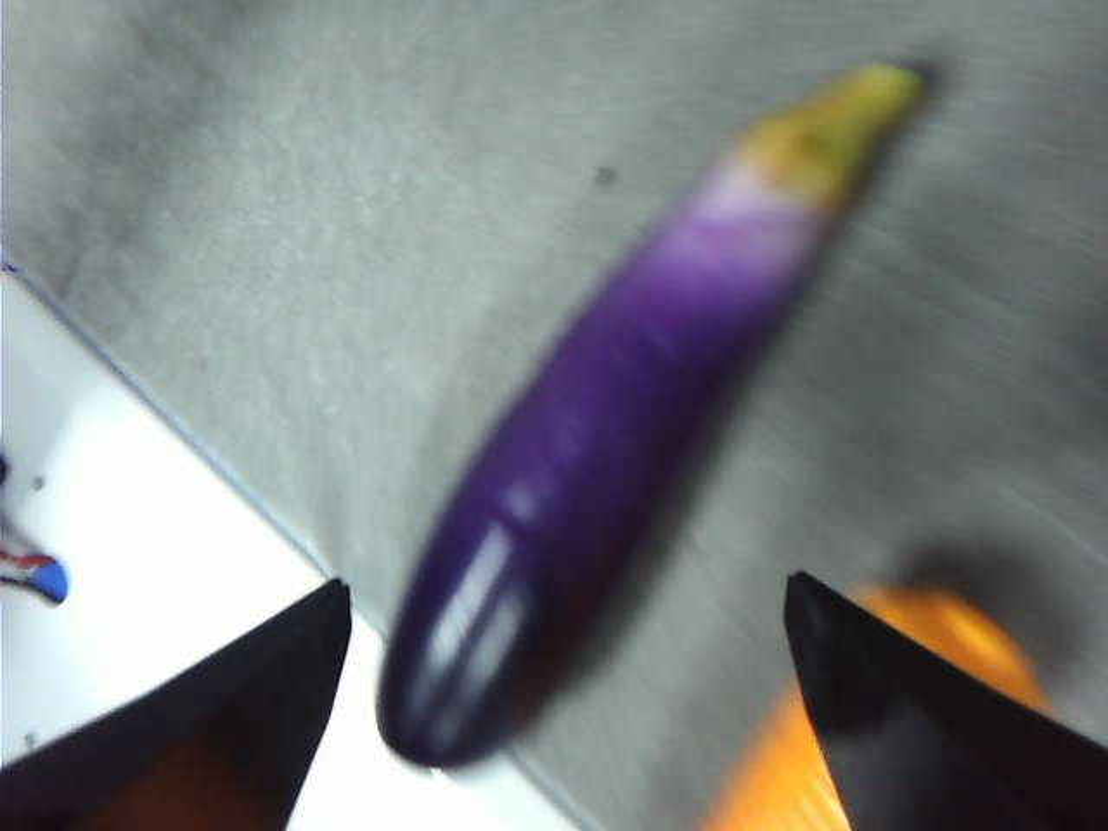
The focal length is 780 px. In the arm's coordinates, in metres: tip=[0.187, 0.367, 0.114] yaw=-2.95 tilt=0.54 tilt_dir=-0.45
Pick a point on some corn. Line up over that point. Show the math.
Corn: pixel (783, 773)
Spot straight below the gripper: (709, 514)
Error right in the image ~ 0.024 m
Error up in the image ~ -0.048 m
Image right, in the arm's axes = (cos(yaw), sin(yaw)) = (cos(-2.95), sin(-2.95)) = (-0.982, -0.190)
Image up, in the arm's axes = (-sin(yaw), cos(yaw)) = (0.190, -0.982)
Move = error right * image right + error up * image up = 0.024 * (-0.982, -0.190) + (-0.048) * (0.190, -0.982) = (-0.033, 0.043) m
Goal = tip + move = (0.187, 0.367) + (-0.033, 0.043) = (0.154, 0.410) m
Distance to move = sqrt((-0.033)**2 + 0.043**2) = 0.054 m
Lined up to begin with (within 0.02 m)? 0.054 >= 0.02, so no
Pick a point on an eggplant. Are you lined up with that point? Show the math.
Eggplant: pixel (608, 433)
Spot straight below the gripper: (709, 514)
Error right in the image ~ -0.021 m
Error up in the image ~ 0.020 m
Image right, in the arm's axes = (cos(yaw), sin(yaw)) = (cos(-2.95), sin(-2.95)) = (-0.982, -0.190)
Image up, in the arm's axes = (-sin(yaw), cos(yaw)) = (0.190, -0.982)
Move = error right * image right + error up * image up = -0.021 * (-0.982, -0.190) + 0.020 * (0.190, -0.982) = (0.024, -0.016) m
Goal = tip + move = (0.187, 0.367) + (0.024, -0.016) = (0.211, 0.351) m
Distance to move = sqrt(0.024**2 + (-0.016)**2) = 0.029 m
Lined up (within 0.02 m)? 0.029 >= 0.02, so no
